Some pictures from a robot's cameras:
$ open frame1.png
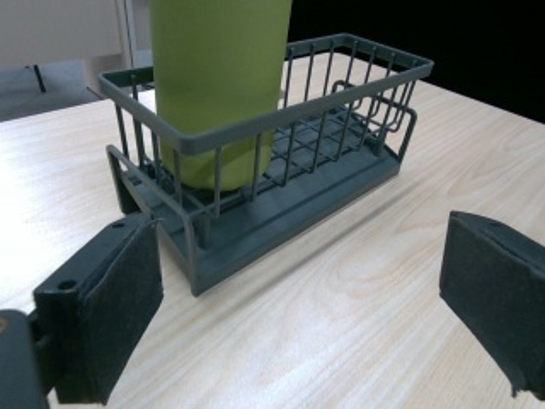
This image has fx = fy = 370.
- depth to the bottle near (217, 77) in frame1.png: 0.176 m
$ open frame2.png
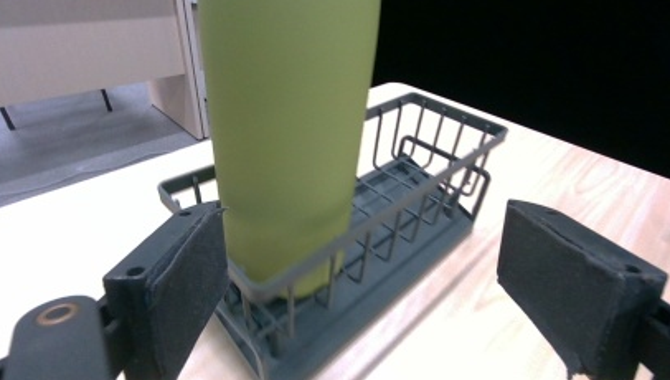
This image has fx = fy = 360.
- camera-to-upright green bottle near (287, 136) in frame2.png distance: 0.137 m
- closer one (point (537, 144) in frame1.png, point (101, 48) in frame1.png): point (537, 144) in frame1.png
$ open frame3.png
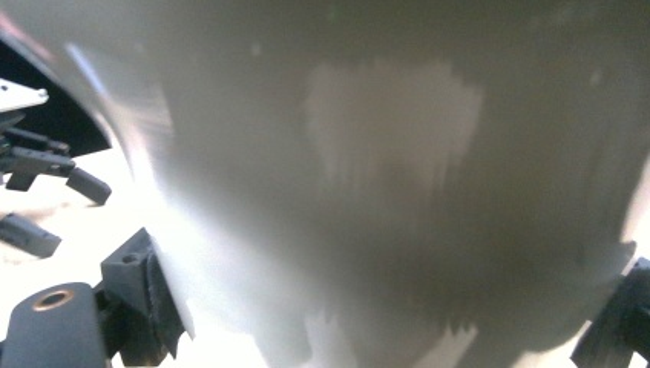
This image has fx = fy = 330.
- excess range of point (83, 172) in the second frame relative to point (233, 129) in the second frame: 1.354 m
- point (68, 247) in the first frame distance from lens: 0.240 m
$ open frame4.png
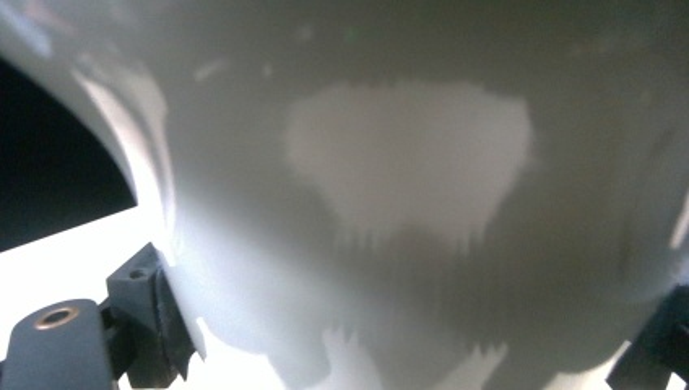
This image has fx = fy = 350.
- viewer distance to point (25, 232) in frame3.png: 0.244 m
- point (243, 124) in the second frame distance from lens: 0.137 m
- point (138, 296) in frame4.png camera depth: 0.069 m
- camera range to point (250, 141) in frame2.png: 0.140 m
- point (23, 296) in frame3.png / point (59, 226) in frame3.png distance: 0.091 m
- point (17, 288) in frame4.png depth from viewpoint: 0.361 m
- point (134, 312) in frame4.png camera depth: 0.069 m
